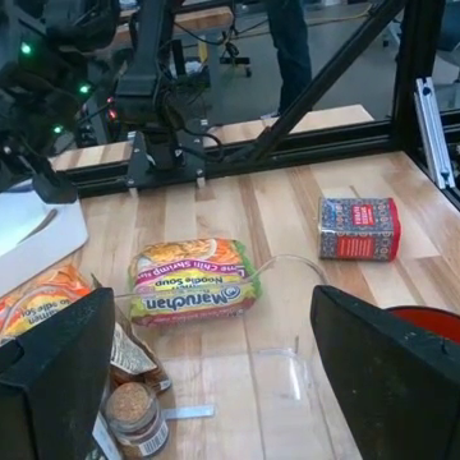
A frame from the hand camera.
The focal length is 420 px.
i need the depth for the ramen packet at (x=194, y=283)
Tell me briefly.
Answer: Close to 424 mm.
Relative to the gripper's current aim, how far over and up or down is the red bowl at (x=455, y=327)? Tell me briefly.
Answer: 195 mm right and 116 mm down should do it.
Report the distance the red bowl lies ahead of the fingertips along the gripper's heading. Tell me briefly.
Answer: I'd say 170 mm.
